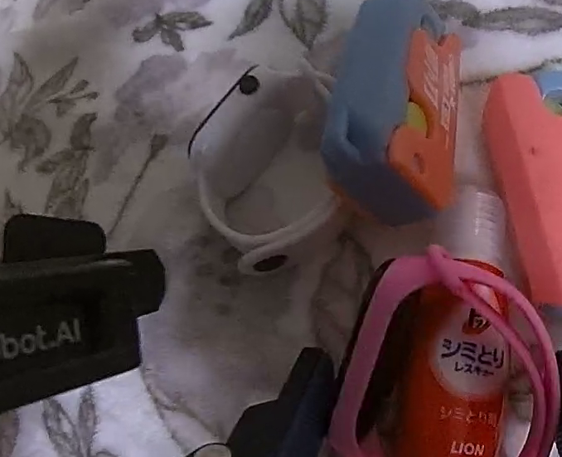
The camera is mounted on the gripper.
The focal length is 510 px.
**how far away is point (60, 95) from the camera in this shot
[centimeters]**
Close to 22.1 centimeters.

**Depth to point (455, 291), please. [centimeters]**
10.1 centimeters from the camera.

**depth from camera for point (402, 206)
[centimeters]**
Looks like 12.4 centimeters.

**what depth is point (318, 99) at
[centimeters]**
I'd say 15.5 centimeters.

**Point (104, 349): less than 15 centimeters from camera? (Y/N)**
Y

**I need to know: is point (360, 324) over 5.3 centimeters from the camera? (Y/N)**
Y

